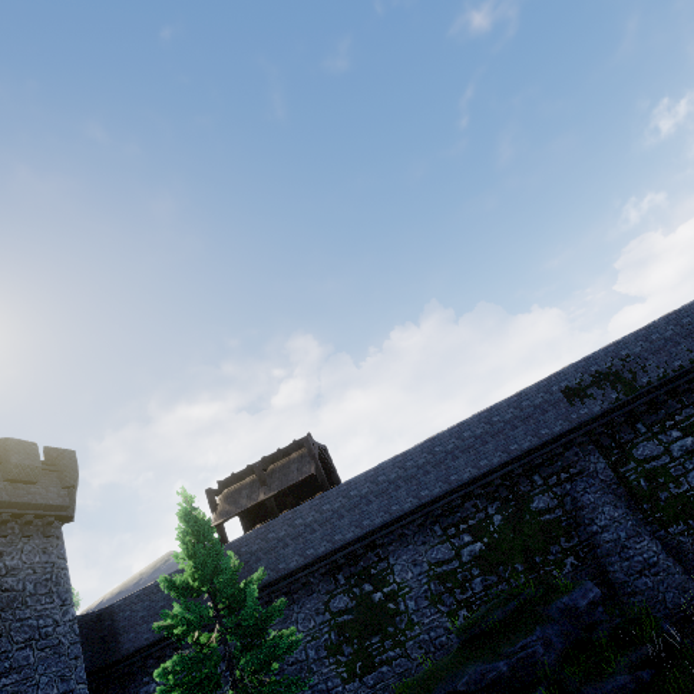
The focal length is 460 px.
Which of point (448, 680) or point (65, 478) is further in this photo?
point (65, 478)

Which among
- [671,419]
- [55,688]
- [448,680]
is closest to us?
[448,680]

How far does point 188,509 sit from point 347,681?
10.7 metres

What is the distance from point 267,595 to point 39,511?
10.4 m

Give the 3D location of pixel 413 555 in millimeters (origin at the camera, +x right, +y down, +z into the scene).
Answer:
(3052, 9501, 19867)

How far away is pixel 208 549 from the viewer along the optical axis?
14488mm

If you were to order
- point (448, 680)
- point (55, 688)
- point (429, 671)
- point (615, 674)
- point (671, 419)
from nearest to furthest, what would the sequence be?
point (615, 674)
point (448, 680)
point (429, 671)
point (55, 688)
point (671, 419)

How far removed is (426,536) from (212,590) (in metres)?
9.61

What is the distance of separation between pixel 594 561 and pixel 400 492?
27.8 ft

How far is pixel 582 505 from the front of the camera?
18.3m

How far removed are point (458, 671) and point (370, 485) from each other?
891 centimetres

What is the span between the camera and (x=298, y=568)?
20.6 m

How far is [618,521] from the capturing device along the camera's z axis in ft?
56.5

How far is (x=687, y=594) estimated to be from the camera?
15.2 metres

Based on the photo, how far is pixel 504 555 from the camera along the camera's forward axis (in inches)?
740

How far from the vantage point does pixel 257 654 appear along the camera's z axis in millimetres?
12619

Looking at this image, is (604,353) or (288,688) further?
(604,353)

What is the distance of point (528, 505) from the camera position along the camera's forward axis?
1930cm

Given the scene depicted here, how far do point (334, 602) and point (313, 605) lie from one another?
1043 mm

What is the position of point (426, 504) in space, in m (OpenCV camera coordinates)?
(3.65, 7.20, 20.08)

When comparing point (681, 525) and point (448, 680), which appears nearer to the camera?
point (448, 680)

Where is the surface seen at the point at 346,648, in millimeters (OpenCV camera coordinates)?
(6, 13348, 19184)

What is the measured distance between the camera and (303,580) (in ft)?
67.3
